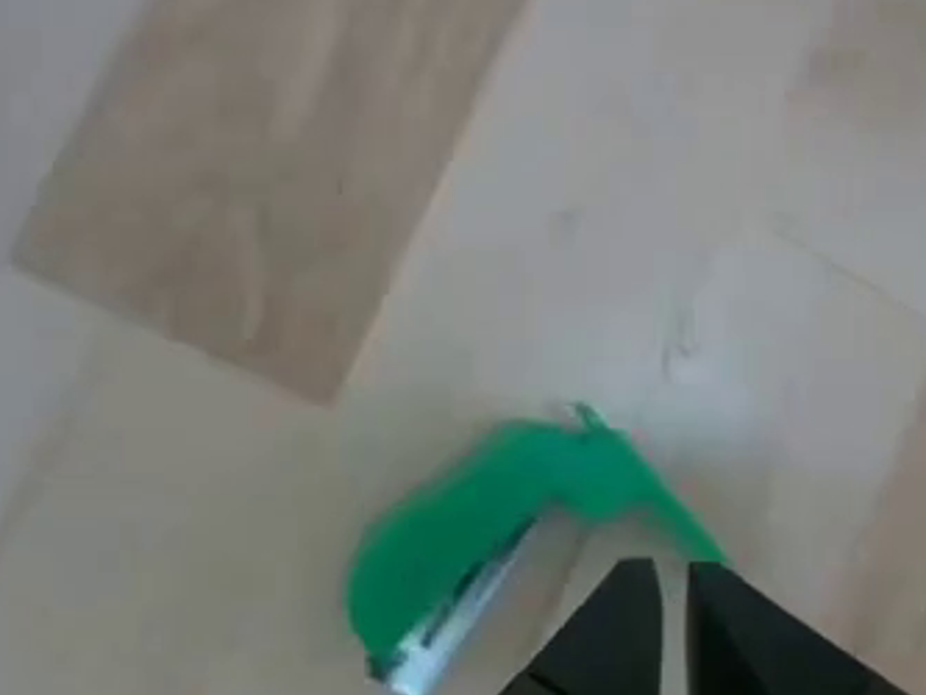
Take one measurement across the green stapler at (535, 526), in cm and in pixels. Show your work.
Physical size: about 4.9 cm
Edge pixels: (349, 612), (655, 472)
Size in the image = sqrt((655 - 349)^2 + (612 - 472)^2) = 337 px
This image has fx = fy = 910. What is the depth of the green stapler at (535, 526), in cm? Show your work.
Depth = focal length * physical size / size in the image = 910 * 4.9 / 337 = 13.2 cm
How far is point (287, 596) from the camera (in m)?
0.131
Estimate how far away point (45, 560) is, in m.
0.123
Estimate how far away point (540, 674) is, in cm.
7.6
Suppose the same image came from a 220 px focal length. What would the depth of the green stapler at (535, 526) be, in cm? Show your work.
Depth = focal length * physical size / size in the image = 220 * 4.9 / 337 = 3.2 cm
